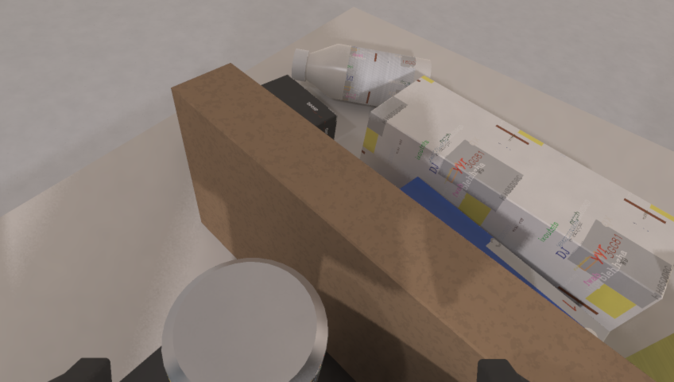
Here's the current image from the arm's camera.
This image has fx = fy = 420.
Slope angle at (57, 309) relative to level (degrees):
0
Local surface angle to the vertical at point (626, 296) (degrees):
0
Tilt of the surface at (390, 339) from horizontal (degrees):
90
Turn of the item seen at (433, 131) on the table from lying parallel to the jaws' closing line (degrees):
42
